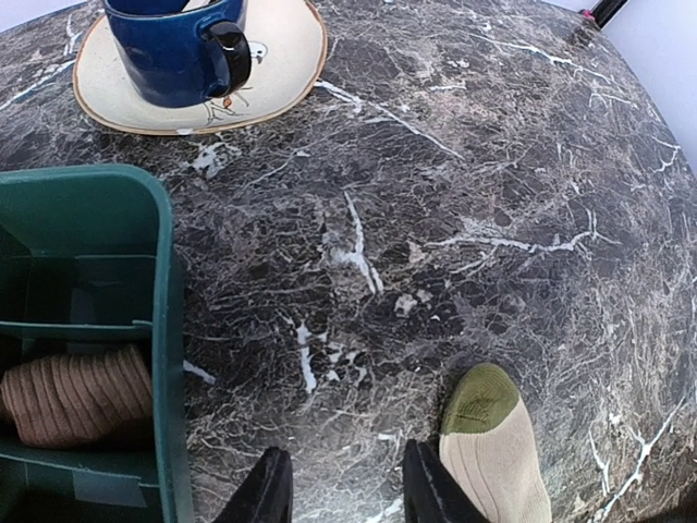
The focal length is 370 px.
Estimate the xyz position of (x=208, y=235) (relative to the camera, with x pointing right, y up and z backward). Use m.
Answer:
(-0.079, 0.016, -0.218)

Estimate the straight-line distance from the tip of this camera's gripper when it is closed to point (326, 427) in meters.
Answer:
0.116

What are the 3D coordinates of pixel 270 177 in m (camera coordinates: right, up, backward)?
(-0.045, 0.056, -0.239)

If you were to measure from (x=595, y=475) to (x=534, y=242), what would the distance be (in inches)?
8.03

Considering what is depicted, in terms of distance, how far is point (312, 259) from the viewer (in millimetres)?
227

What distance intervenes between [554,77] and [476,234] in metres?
0.280

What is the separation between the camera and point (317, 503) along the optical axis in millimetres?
183

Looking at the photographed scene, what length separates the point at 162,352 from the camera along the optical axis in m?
0.115

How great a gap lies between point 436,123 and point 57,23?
1.255 ft

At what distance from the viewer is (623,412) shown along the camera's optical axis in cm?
24.5

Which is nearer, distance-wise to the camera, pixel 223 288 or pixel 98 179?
pixel 98 179

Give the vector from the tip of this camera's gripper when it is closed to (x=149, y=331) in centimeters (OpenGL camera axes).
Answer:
(-8.0, 2.4, -4.8)

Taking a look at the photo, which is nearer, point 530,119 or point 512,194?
point 512,194

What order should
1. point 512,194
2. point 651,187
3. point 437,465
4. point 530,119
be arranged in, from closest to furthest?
point 437,465, point 512,194, point 530,119, point 651,187

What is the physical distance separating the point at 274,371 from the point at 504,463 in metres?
0.162

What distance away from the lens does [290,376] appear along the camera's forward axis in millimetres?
203

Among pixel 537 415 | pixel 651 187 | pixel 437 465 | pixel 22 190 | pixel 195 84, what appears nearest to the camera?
pixel 437 465

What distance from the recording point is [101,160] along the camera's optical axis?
8.50 inches

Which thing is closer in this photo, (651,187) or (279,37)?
(279,37)

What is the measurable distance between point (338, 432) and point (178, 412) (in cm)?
9.3

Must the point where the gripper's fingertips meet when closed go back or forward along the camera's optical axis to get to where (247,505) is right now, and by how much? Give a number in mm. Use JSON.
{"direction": "back", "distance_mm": 30}

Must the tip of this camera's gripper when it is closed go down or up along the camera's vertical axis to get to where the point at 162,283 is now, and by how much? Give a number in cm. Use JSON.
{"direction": "up", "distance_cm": 4.4}

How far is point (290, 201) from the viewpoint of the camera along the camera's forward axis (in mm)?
236

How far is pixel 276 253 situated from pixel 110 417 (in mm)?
132

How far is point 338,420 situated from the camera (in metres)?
0.201

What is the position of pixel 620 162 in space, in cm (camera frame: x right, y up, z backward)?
(33.3, 11.8, -34.7)

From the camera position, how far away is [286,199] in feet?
0.775
